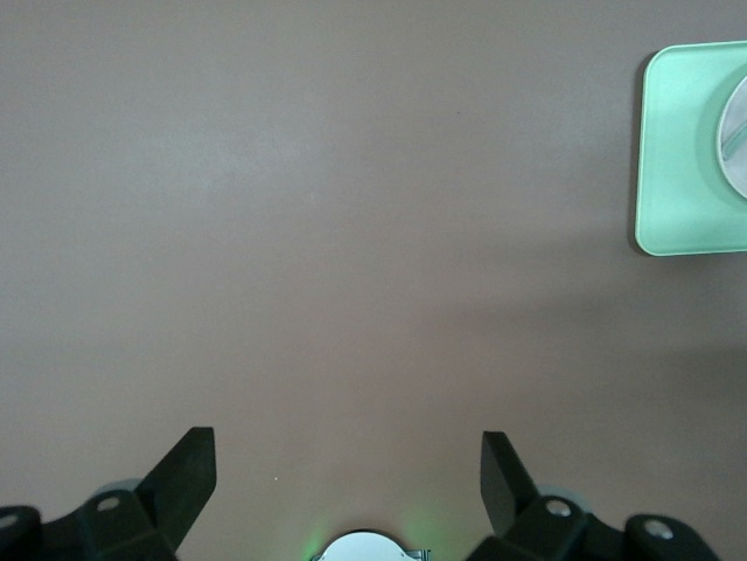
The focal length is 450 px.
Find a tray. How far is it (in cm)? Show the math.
Position in the image: (691, 210)
Endpoints: (690, 44), (690, 253)
Span in pixels = 253 - 44 = 209 px
Physical span ≈ 26.8 cm
Distance from the camera = focal length · physical span / span in pixels = 450 · 26.8 / 209 = 57.7 cm
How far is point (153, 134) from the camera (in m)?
0.600
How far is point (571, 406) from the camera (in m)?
0.673
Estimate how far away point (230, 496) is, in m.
0.708
